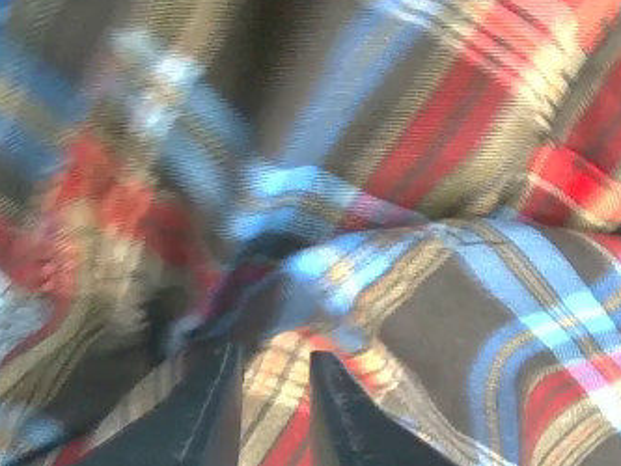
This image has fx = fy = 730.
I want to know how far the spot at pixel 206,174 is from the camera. About 18.0 cm
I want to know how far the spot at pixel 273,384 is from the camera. About 20.8 cm
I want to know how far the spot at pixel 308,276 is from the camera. About 18.2 cm
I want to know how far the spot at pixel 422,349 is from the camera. About 19.6 cm
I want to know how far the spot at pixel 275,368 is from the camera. About 20.4 cm
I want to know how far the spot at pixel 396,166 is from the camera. About 18.8 cm
